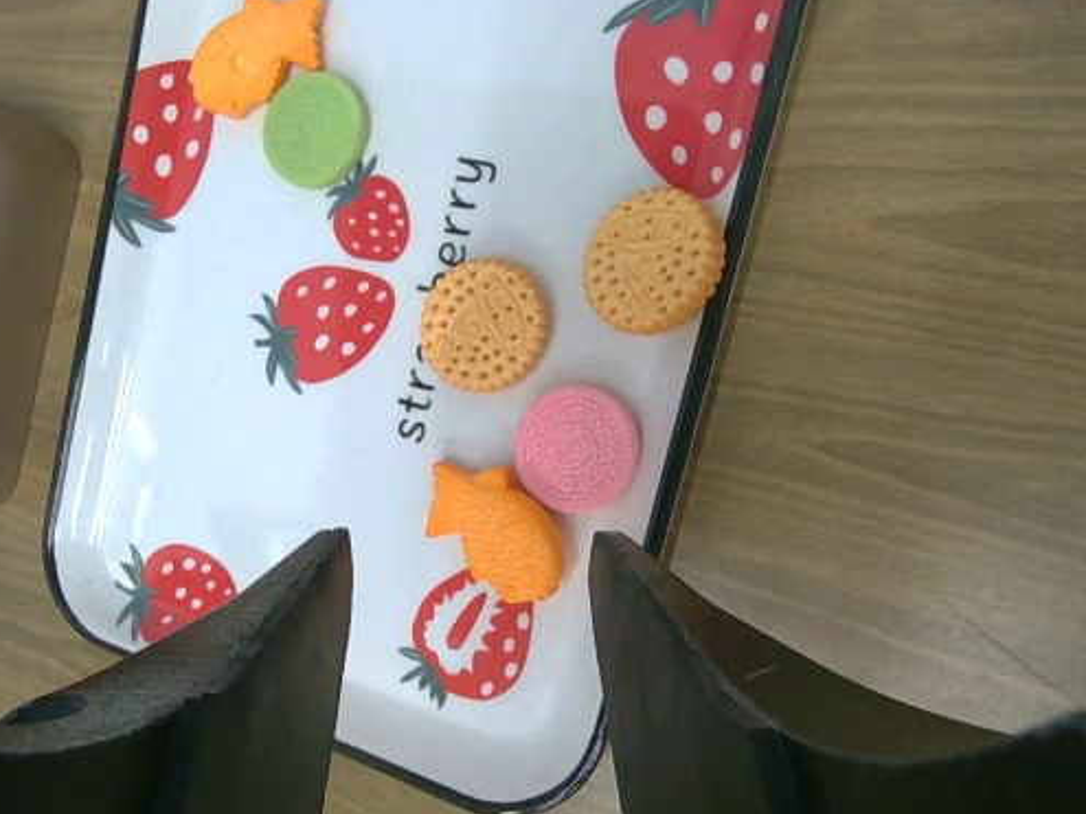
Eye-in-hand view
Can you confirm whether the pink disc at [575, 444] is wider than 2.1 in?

no

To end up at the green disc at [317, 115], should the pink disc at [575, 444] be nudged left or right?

left

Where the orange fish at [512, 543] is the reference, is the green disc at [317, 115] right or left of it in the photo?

left

